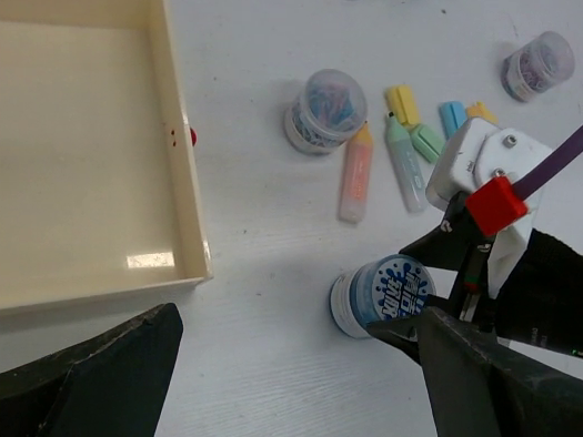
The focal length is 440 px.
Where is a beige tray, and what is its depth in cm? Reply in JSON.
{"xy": [82, 205], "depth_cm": 32.6}
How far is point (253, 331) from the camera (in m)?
0.365
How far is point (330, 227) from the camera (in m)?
0.405
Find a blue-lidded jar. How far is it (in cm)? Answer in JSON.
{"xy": [389, 288], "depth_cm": 33.1}
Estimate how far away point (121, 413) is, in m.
0.108
